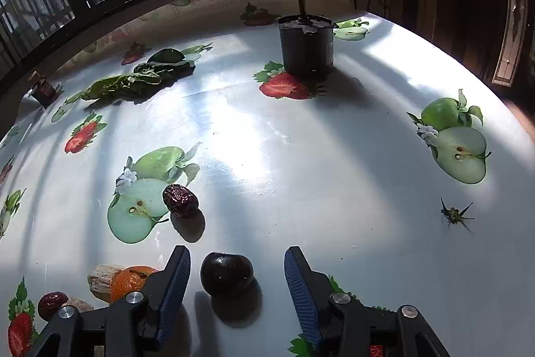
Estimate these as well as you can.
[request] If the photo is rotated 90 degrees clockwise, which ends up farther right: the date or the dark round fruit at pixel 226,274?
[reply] The date
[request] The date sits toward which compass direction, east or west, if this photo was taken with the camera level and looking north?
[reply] West
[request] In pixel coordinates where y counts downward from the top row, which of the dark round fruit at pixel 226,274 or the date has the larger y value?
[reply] The dark round fruit
